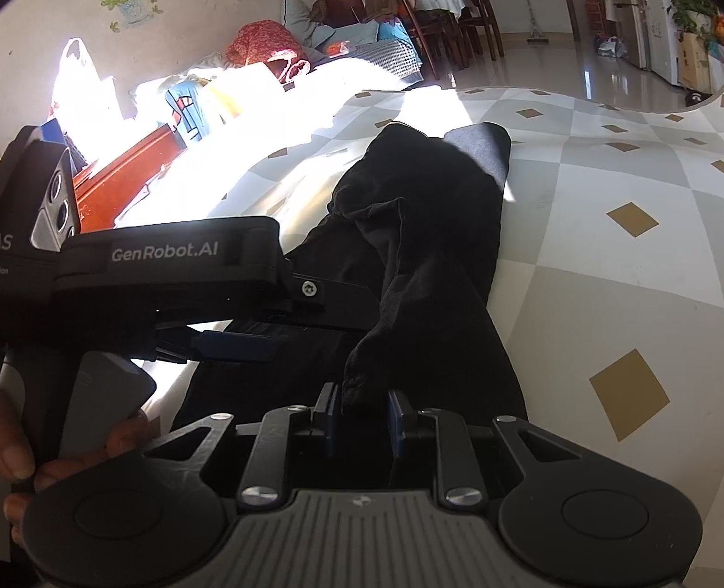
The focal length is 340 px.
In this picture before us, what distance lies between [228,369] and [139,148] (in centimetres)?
82.8

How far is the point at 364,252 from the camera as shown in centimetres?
31.3

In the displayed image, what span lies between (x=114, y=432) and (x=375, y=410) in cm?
11.5

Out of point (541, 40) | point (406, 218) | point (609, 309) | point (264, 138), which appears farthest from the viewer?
point (541, 40)

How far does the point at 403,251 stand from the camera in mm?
250

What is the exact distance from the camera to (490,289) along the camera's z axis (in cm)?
24.7

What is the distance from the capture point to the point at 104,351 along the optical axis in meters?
0.117

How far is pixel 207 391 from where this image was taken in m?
0.253

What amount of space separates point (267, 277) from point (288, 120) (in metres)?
0.876

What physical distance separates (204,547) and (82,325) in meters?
0.100

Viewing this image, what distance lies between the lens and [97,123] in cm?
74.4

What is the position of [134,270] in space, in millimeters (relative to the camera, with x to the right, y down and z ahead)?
(-64, -8, 83)

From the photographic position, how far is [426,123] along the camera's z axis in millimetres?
642

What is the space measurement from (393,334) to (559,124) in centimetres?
57.4

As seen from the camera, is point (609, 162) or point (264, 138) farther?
point (264, 138)

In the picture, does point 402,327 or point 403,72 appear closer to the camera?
point 402,327

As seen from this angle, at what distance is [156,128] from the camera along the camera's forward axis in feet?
2.628

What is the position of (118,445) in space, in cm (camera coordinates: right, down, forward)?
(-10.4, 6.3, 11.0)

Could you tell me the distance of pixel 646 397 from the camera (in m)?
0.147

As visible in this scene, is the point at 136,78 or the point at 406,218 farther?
the point at 136,78

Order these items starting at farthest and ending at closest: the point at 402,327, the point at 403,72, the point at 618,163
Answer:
1. the point at 403,72
2. the point at 618,163
3. the point at 402,327

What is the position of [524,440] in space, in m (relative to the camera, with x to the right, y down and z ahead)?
(0.042, 0.037, 0.077)

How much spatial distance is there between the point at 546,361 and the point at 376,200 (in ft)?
0.729
